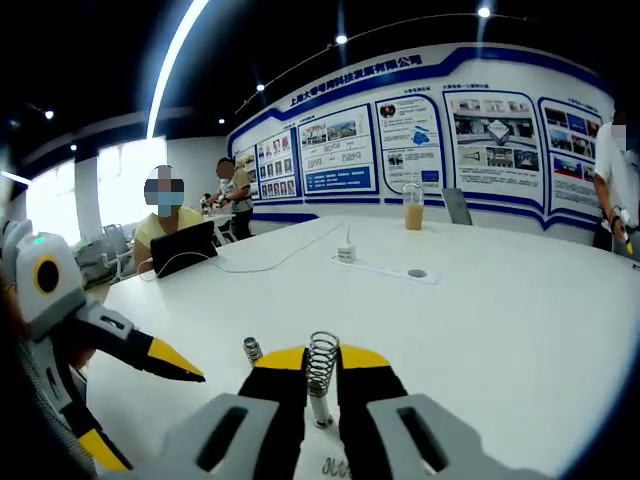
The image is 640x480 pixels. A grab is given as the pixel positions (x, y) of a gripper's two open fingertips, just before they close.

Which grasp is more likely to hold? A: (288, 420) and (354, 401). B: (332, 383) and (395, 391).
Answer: A

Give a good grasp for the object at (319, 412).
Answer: [[287, 422], [355, 398]]

